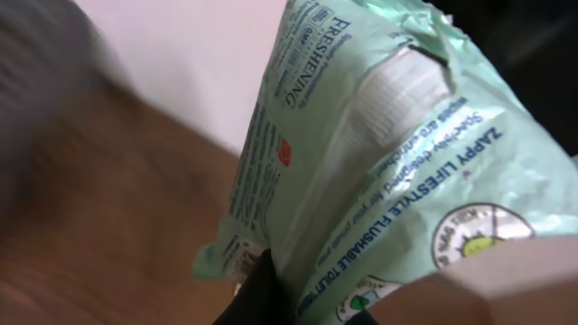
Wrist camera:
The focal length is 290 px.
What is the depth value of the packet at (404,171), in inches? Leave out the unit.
2.3
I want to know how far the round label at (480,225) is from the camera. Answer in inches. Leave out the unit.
2.1
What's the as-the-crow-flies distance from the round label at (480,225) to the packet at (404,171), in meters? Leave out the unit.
0.016
